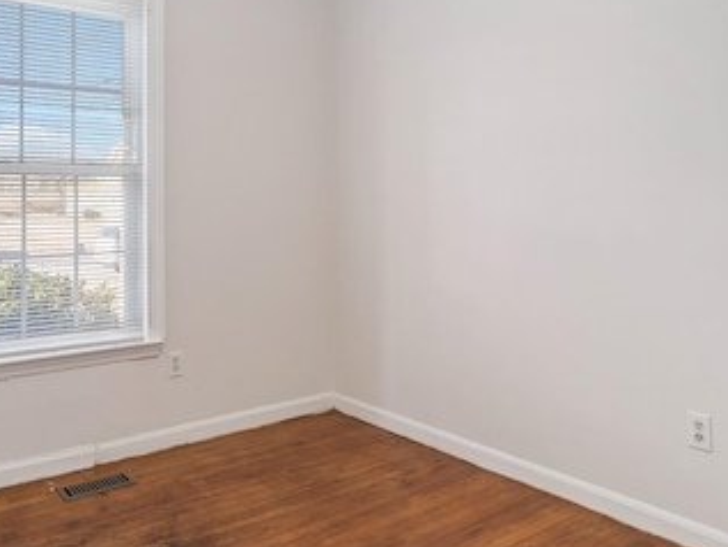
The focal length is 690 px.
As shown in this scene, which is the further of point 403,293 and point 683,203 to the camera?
point 403,293

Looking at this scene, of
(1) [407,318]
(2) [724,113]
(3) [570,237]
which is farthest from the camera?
(1) [407,318]

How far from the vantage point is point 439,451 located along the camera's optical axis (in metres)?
3.42

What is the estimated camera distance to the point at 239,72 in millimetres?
3486

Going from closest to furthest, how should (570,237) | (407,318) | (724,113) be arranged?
(724,113)
(570,237)
(407,318)

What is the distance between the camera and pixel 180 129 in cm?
329

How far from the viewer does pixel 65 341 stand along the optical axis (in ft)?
9.96

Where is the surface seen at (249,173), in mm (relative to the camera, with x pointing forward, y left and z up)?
(3580, 618, 537)

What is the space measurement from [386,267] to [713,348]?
1.61 meters

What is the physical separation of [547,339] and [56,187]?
2226 mm

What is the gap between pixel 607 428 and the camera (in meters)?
2.80

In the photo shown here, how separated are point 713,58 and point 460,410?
71.8 inches

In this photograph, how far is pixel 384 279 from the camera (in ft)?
12.1

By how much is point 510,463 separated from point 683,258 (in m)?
1.16

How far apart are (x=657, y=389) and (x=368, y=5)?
2.33 m

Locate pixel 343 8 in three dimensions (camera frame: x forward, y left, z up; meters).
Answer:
(3.76, 0.12, 1.50)

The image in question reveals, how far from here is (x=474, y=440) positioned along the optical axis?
10.8ft

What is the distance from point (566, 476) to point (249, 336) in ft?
5.41

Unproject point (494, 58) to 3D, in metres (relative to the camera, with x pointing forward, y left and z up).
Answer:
(3.03, -0.57, 0.96)

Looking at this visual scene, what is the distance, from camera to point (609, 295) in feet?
8.97

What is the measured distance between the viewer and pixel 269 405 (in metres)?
3.77
